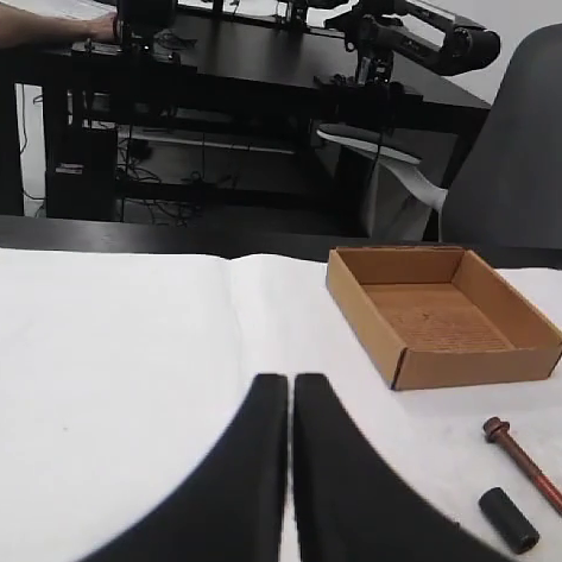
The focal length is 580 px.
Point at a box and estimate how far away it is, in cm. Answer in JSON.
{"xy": [477, 359], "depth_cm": 45.0}
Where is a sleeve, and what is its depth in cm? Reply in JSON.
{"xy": [507, 518], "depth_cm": 33.9}
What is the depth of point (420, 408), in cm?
43.2
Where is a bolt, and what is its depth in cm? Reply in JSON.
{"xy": [526, 466], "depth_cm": 38.7}
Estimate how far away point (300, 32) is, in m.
2.05
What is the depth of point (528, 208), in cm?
109.6
